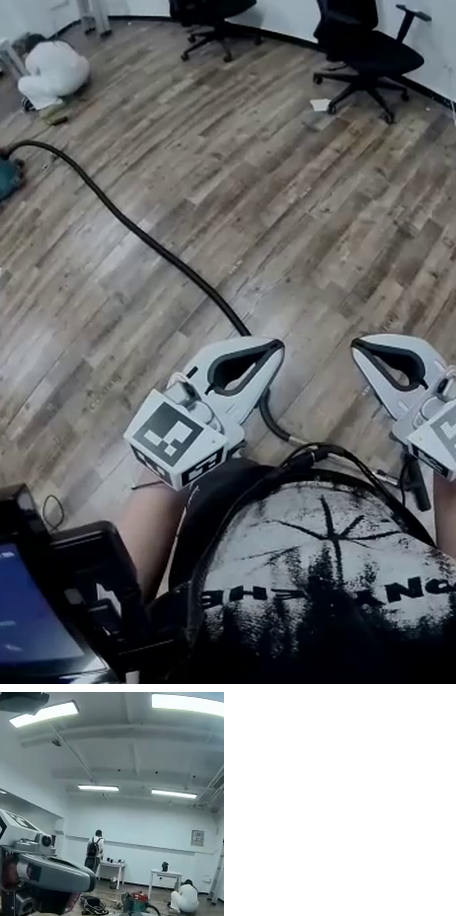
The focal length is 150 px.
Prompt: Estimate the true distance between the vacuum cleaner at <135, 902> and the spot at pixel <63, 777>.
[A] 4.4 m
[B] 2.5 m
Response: [A]

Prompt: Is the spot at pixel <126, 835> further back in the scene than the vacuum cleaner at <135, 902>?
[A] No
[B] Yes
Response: [B]

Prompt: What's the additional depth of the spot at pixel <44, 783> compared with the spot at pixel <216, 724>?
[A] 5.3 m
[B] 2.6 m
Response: [B]

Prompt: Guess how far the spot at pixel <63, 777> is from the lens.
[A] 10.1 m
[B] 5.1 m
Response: [B]

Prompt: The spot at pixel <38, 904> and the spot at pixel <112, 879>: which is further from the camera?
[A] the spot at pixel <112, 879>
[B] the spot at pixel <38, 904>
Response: [A]

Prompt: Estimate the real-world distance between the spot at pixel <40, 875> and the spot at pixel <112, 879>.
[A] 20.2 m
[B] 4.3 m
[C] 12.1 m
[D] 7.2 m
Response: [B]

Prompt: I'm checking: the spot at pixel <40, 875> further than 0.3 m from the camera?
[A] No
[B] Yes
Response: [A]

